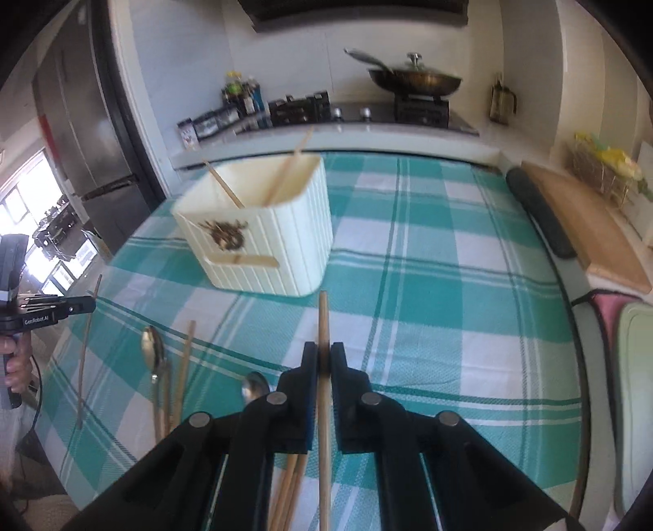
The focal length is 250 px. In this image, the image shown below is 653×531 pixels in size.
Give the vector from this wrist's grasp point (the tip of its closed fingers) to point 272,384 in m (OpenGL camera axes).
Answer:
(-0.050, -0.062, -0.097)

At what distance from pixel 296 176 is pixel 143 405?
0.337 m

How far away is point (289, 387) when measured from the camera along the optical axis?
7.9 cm

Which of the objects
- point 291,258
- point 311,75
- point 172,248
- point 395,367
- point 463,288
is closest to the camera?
point 395,367

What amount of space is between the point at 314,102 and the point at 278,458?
3.068 ft

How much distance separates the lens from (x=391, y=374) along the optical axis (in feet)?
0.719

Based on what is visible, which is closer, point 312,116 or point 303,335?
point 303,335

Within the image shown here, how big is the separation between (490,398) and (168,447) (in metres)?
0.252

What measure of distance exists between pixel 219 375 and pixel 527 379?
0.328 meters

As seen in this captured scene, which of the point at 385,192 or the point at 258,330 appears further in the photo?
the point at 385,192

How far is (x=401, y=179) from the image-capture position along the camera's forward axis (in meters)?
0.452

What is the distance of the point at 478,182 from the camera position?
431 mm

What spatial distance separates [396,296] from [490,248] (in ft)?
0.584

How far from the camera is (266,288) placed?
0.954 ft

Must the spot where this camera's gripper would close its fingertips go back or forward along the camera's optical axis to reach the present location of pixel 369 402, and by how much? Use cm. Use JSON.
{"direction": "back", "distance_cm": 6.1}

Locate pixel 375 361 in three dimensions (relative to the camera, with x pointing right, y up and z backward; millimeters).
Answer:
(51, -76, -230)

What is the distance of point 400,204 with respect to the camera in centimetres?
39.5

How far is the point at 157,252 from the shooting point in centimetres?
40.2

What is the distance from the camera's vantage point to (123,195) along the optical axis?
808 mm

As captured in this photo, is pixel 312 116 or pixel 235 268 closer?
pixel 235 268

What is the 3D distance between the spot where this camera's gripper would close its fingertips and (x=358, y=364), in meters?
0.115

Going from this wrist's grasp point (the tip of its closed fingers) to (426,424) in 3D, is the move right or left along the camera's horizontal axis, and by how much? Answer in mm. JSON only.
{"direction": "right", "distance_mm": 29}

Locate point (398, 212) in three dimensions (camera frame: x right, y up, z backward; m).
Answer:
(0.123, 0.113, -0.382)

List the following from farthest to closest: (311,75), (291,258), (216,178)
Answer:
(311,75) → (216,178) → (291,258)

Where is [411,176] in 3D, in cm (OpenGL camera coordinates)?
(18.3, 21.6, -45.8)

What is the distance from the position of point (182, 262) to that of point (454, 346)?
40.8 centimetres

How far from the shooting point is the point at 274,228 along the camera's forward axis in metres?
0.216
